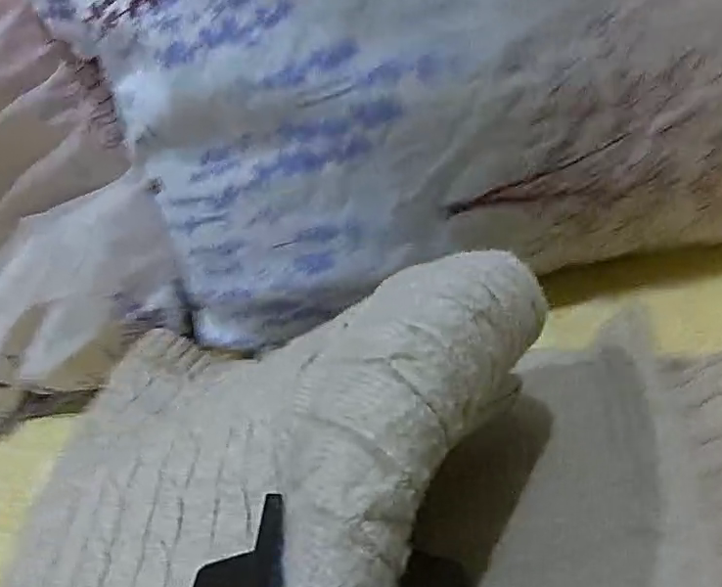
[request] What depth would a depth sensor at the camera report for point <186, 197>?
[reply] 248 mm.
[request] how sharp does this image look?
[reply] a bit soft and smeary
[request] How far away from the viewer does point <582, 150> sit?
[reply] 183 mm.
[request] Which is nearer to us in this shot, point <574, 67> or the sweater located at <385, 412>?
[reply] The sweater located at <385, 412>.
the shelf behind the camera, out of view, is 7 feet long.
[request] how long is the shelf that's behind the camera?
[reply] 7 feet
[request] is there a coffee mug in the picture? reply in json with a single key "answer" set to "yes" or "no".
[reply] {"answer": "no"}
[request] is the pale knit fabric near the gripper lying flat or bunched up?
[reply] part of it is bunched up into a thick raised fold.
